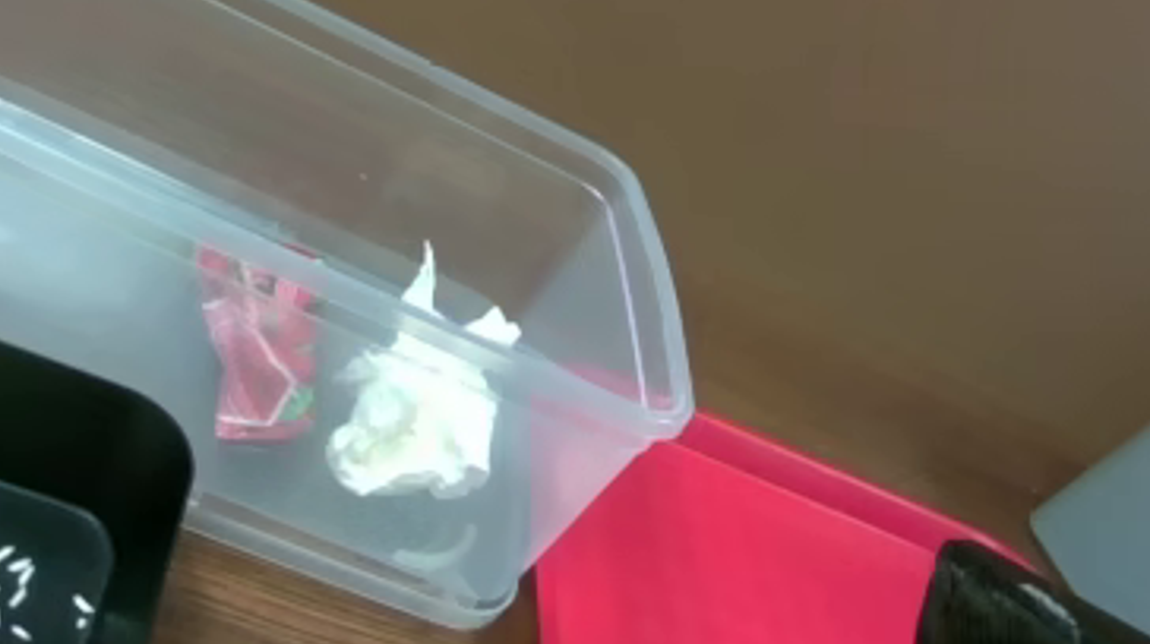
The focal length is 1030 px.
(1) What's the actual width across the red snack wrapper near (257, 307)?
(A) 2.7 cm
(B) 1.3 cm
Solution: A
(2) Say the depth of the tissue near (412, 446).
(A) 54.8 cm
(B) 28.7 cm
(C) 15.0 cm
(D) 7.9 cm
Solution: B
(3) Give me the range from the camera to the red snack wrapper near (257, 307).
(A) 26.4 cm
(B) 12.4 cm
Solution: A
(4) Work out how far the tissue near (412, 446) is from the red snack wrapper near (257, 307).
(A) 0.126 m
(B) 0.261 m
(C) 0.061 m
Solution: C
